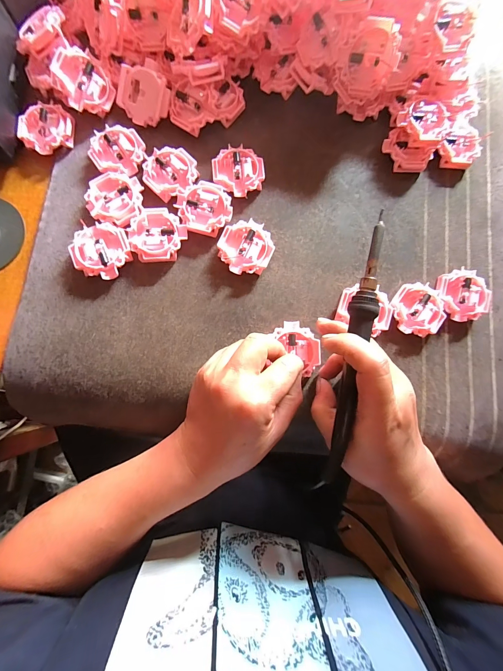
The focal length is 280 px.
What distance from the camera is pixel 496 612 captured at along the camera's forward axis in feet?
0.789

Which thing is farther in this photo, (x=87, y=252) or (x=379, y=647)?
(x=87, y=252)

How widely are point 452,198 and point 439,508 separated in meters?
0.317

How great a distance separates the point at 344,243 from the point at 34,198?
1.067 feet

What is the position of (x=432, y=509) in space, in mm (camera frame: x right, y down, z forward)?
(146, 141, 226)

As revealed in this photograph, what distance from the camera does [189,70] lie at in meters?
0.271

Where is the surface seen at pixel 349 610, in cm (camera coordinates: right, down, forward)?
(7.6, 21.3, 21.8)

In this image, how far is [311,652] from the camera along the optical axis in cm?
19.0

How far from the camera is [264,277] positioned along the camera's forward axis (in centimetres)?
28.5

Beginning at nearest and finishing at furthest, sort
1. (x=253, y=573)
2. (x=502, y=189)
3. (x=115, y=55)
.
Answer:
(x=253, y=573) → (x=115, y=55) → (x=502, y=189)

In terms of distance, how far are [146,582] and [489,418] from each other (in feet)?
1.131

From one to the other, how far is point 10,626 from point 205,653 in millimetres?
139

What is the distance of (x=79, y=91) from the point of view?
0.280 m

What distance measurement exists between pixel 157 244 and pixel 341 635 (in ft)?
1.130

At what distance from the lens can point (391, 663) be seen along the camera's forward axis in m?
0.186

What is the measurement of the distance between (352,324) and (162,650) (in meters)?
0.251

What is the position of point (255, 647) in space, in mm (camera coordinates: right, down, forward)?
(3, 213, 191)

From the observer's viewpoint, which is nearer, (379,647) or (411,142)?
(379,647)

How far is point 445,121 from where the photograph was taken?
0.302 m

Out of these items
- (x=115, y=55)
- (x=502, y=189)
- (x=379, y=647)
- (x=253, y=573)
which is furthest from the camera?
(x=502, y=189)

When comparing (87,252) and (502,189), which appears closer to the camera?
(87,252)

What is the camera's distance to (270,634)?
7.94 inches

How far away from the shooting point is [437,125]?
300 millimetres
